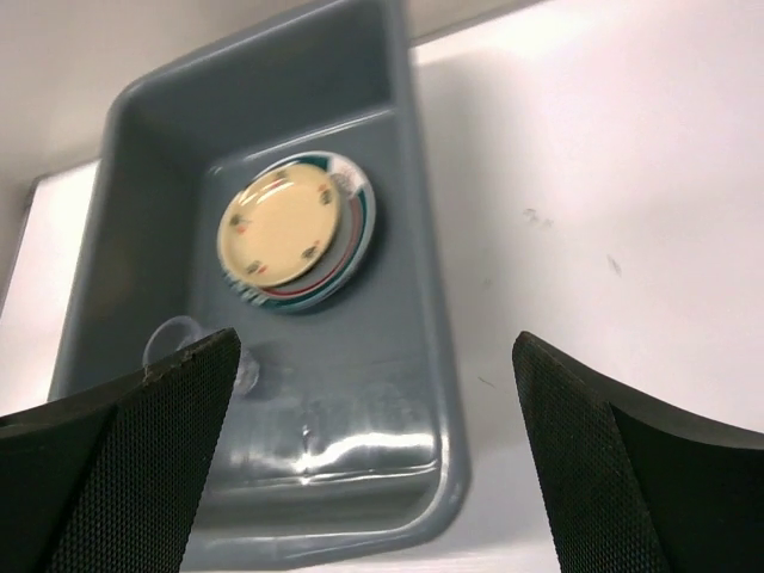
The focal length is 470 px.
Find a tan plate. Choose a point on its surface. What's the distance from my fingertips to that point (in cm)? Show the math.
Where the fingertips would meet: at (374, 343), depth ≈ 14.9 cm
Tan plate: at (277, 229), depth ≈ 54.6 cm
Ahead = object depth - fingertip depth = 54.6 - 14.9 = 39.7 cm
Right of the fingertips ≈ -12.8 cm
Down from the fingertips ≈ -8.1 cm
Straight-line distance = sqrt(ahead^2 + right^2 + down^2) = sqrt(39.7^2 + (-12.8)^2 + (-8.1)^2) = 42.5 cm
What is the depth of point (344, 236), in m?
0.51
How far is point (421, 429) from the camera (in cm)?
43.4
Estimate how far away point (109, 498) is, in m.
0.08
